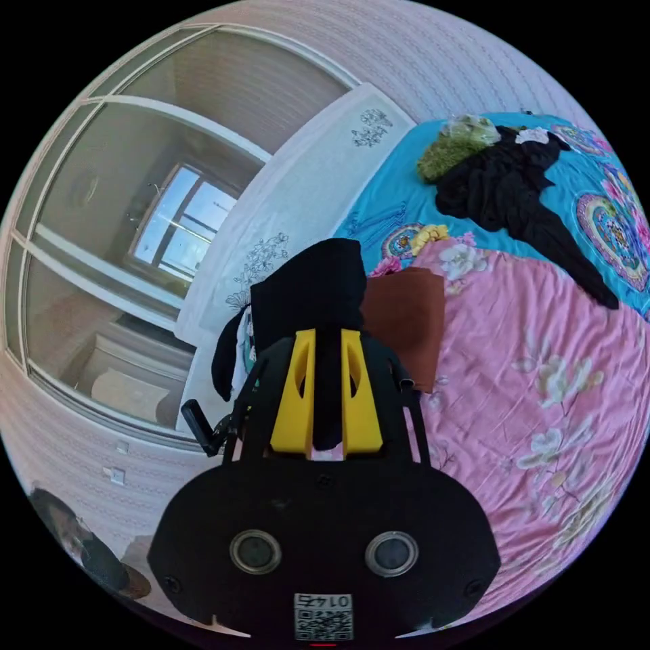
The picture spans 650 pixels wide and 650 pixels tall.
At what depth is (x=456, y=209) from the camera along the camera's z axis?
0.43m
